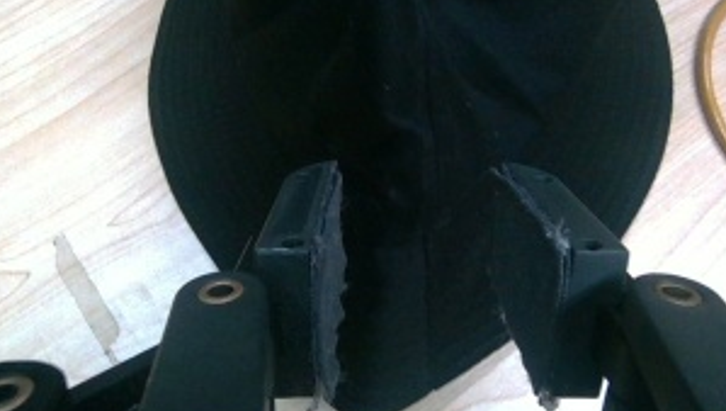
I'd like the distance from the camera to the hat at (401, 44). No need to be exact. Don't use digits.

One hundred twenty-seven millimetres.

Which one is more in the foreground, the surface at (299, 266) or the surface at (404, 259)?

The surface at (299, 266).

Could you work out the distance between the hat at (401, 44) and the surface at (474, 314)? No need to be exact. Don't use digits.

One hundred three millimetres.

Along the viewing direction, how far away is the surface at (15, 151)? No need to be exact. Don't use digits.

Two hundred forty-five millimetres.

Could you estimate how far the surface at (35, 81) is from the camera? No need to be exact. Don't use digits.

Two hundred fifty-seven millimetres.

